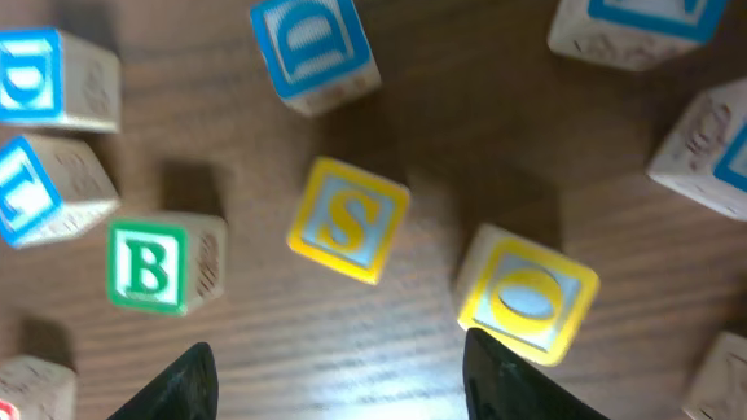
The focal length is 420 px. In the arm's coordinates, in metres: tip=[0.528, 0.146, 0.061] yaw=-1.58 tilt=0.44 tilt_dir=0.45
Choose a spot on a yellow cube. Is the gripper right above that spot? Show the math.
Yellow cube: at (354, 202)
Going straight down, the gripper lands at: (363, 305)
Error right in the picture ≈ 0.001 m
Error up in the picture ≈ 0.038 m
Picture right, in the arm's axes = (cos(yaw), sin(yaw)) = (cos(-1.58), sin(-1.58)) = (-0.009, -1.000)
Picture up, in the arm's axes = (-sin(yaw), cos(yaw)) = (1.000, -0.009)
Move = error right × picture right + error up × picture up = 0.001 × (-0.009, -1.000) + 0.038 × (1.000, -0.009) = (0.038, -0.001) m
New position = tip + move = (0.528, 0.146) + (0.038, -0.001) = (0.566, 0.145) m
Length of the move = √(0.038² + (-0.001)²) = 0.038 m
Lined up (within 0.02 m)? 0.038 ≥ 0.02, so no
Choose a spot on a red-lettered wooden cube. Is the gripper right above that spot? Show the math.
Red-lettered wooden cube: at (12, 407)
Going straight down, the gripper lands at: (363, 305)
Error right in the picture ≈ -0.132 m
Error up in the picture ≈ -0.040 m
Picture right, in the arm's axes = (cos(yaw), sin(yaw)) = (cos(-1.58), sin(-1.58)) = (-0.009, -1.000)
Picture up, in the arm's axes = (-sin(yaw), cos(yaw)) = (1.000, -0.009)
Move = error right × picture right + error up × picture up = -0.132 × (-0.009, -1.000) + (-0.040) × (1.000, -0.009) = (-0.039, 0.132) m
New position = tip + move = (0.528, 0.146) + (-0.039, 0.132) = (0.489, 0.278) m
Length of the move = √((-0.039)² + 0.132²) = 0.138 m
Lined up (within 0.02 m)? 0.138 ≥ 0.02, so no
